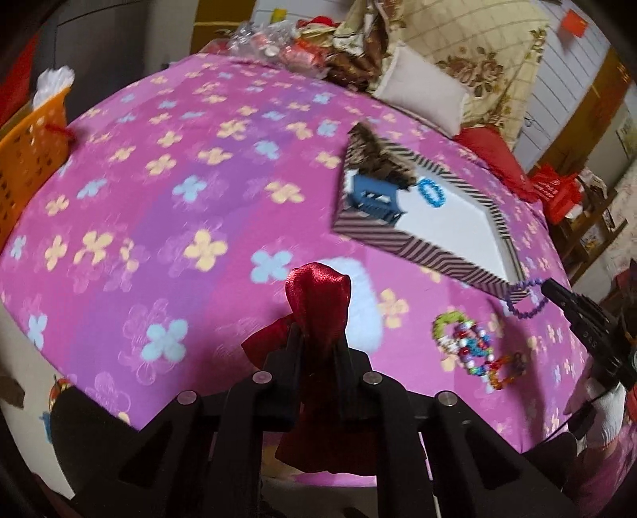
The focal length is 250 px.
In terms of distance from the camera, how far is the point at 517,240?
450mm

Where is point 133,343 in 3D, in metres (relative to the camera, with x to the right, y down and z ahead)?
(-0.145, 0.059, 0.144)

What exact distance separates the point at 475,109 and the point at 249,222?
1228 mm

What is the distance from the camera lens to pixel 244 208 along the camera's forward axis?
24.5 centimetres

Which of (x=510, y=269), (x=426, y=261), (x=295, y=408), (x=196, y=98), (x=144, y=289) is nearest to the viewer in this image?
(x=295, y=408)

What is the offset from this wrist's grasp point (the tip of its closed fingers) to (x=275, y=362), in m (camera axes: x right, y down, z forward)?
(-0.017, 0.002, -0.041)

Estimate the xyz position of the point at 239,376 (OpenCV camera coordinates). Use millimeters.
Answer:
(-58, 80, 161)

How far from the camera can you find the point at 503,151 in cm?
70.4

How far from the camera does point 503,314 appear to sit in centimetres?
28.7

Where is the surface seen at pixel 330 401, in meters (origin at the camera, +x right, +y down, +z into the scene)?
(0.005, 0.060, 0.098)

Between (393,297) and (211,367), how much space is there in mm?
181

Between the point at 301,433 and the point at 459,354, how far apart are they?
210mm

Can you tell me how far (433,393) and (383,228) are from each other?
174 mm

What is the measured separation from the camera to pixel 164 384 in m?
0.138

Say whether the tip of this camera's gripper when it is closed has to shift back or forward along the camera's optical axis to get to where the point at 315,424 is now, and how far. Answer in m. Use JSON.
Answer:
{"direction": "back", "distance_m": 0.035}

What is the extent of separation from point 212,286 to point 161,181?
157mm

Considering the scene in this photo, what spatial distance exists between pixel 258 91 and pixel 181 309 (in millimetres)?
508

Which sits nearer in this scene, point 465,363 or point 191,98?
point 465,363

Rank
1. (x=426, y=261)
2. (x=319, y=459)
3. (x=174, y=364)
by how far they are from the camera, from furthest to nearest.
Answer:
(x=426, y=261), (x=174, y=364), (x=319, y=459)

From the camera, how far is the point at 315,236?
25.3 centimetres

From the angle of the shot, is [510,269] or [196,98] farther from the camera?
[196,98]

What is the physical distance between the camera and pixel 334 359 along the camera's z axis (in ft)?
0.302

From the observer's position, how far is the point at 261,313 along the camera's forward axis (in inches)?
7.60

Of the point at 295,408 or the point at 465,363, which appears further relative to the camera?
the point at 465,363

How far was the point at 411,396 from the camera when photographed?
0.069 meters

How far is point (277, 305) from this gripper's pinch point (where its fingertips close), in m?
0.078

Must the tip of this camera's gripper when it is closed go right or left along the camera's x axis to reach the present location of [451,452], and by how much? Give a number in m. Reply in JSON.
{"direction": "right", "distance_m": 0.034}
